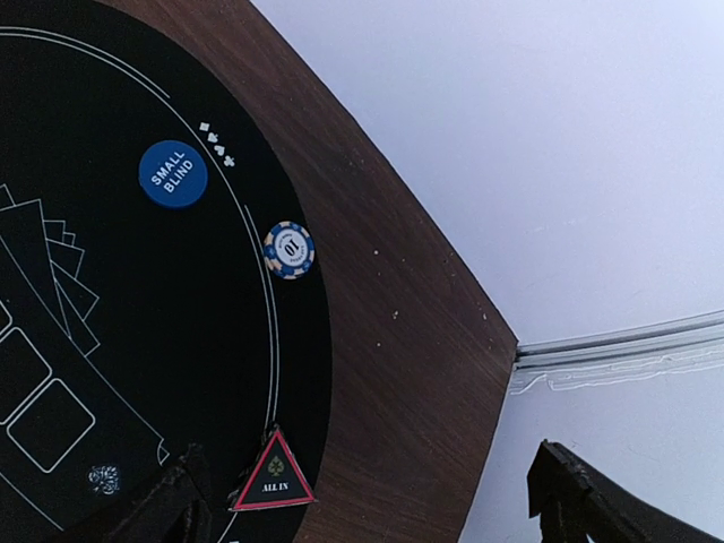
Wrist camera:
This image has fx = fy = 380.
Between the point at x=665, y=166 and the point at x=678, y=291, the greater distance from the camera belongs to the point at x=678, y=291.
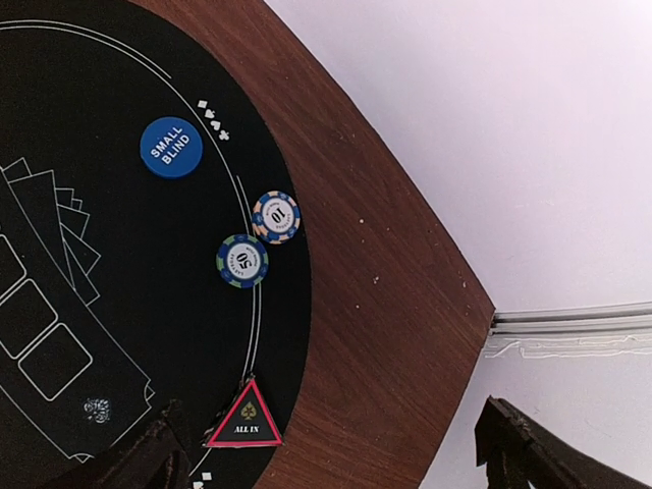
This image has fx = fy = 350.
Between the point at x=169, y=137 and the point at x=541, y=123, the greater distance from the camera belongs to the point at x=541, y=123.
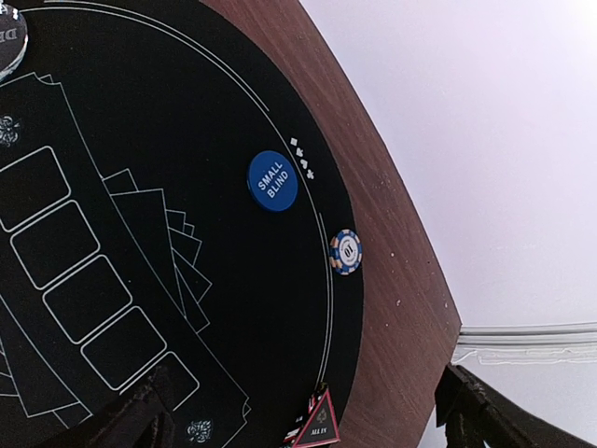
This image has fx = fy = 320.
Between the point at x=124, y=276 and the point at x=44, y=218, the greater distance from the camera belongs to the point at x=124, y=276.
